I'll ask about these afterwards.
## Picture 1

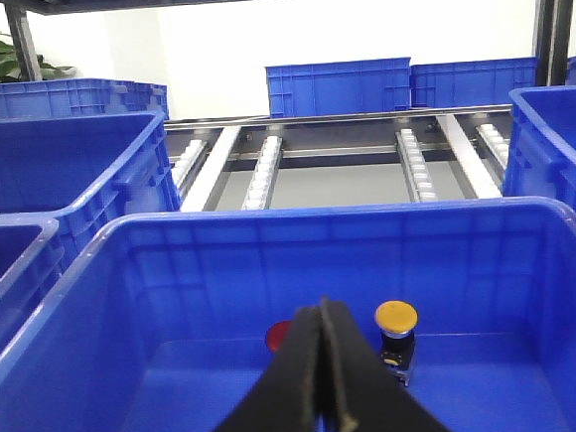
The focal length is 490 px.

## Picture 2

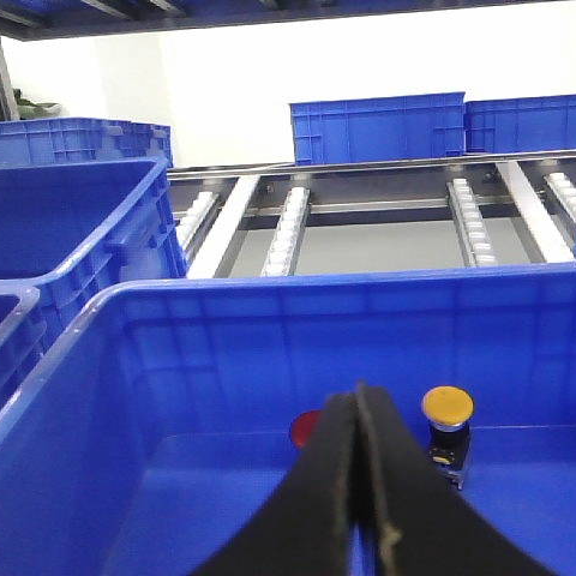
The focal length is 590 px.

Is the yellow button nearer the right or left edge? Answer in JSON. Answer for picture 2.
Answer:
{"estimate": "right"}
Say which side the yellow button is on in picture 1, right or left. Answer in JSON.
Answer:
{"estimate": "right"}
